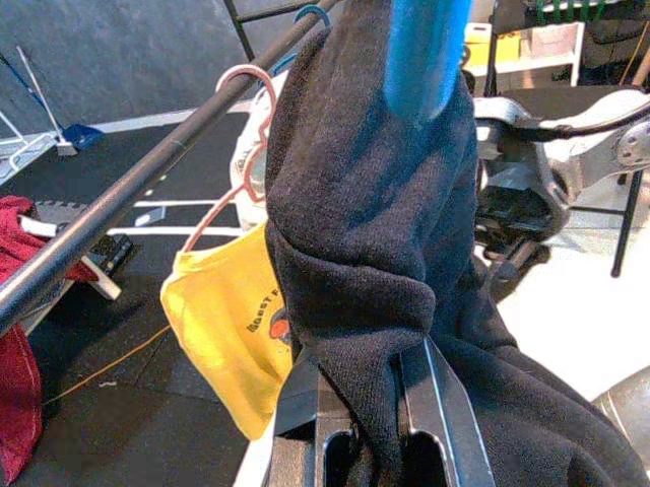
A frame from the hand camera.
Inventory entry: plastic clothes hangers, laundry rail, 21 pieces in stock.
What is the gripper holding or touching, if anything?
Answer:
Dark, soft fabric
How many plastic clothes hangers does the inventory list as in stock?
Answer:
The inventory lists 21 pieces in stock.
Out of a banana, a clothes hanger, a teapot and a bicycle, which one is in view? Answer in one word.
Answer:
Hanger
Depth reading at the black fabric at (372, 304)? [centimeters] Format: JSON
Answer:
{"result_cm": 6.8}
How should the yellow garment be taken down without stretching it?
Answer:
Lift its hanger off the rail first, then ease the garment off gently rather than tugging on it.
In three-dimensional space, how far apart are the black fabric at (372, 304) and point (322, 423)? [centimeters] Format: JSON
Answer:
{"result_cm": 2.0}
